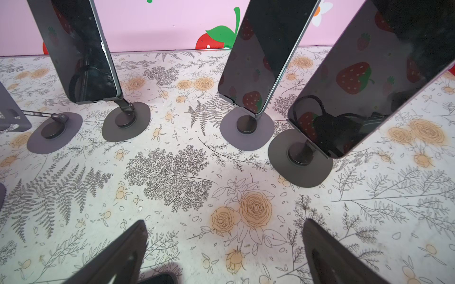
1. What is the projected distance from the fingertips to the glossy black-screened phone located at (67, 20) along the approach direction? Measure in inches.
Still 6.7in.
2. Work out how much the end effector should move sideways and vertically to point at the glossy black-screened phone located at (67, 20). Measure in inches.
The move is 7.3in left and 4.7in up.
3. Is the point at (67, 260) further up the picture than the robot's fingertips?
No.
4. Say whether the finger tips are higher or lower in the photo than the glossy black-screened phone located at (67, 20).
In the photo, the finger tips appear lower than the glossy black-screened phone located at (67, 20).
